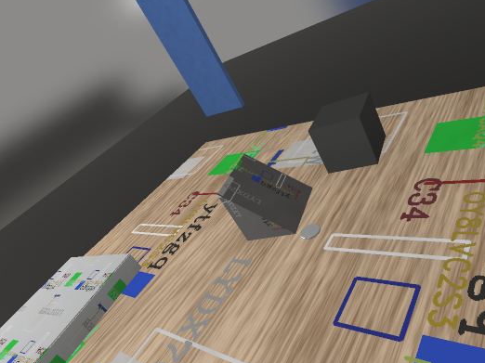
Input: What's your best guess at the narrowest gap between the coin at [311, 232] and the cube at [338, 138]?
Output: ~8.0 cm
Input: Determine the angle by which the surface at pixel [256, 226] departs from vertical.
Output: ~0°
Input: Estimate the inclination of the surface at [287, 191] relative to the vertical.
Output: ~42°
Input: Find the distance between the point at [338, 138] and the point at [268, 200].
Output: ~9.0 cm
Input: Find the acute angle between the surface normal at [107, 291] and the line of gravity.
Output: ~90°
